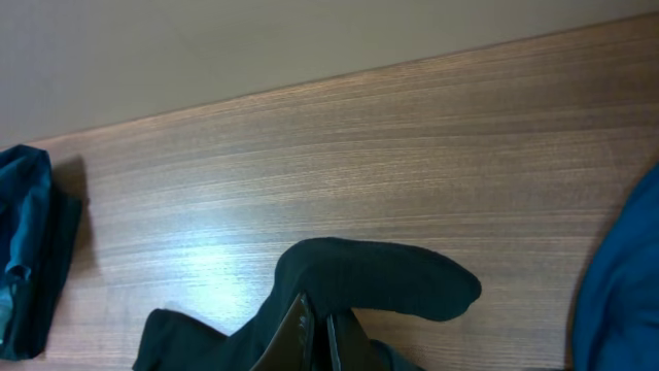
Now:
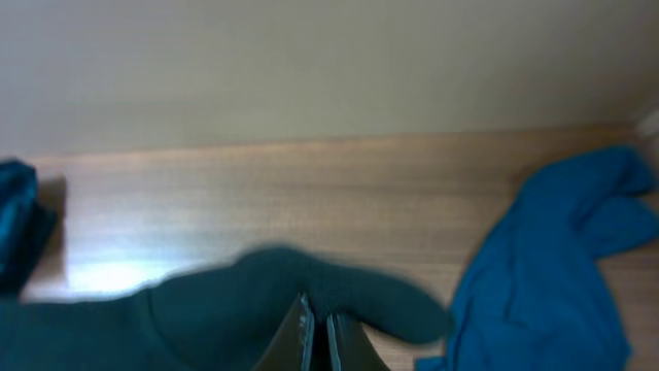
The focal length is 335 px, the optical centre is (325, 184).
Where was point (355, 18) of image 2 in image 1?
out of view
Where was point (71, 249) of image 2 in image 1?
[101, 240]
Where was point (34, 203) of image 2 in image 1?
[52, 191]
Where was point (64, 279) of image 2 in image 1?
[99, 274]
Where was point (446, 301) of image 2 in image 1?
[568, 288]
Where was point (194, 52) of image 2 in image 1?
out of view
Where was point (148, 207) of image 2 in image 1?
[170, 184]
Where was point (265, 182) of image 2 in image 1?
[300, 138]
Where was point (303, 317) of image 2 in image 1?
on the gripper
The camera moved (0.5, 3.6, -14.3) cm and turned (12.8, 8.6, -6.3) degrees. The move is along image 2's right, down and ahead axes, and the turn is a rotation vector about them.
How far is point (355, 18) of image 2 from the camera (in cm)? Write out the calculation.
In image 1: out of view, so can't triangulate
Depth by eye: about 41.3 cm
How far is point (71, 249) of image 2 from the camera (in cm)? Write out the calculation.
In image 1: (101, 240)
Lens distortion: small
With the camera's turn undone = (101, 240) rotated by (-12.8, -8.6, 6.3) degrees = (-9, 301)
Disparity in x = -9 - 71 = -80 px
Pixels from centre = -9 - 325 = -334 px
Depth = (focal length * move right - pixels from centre * move ahead) / disparity = (335 * 0.5 - (-334) * (-14.3)) / (-80) = (167.5 - 4776.2) / (-80) = -4608.7 / (-80) = 57.6 cm
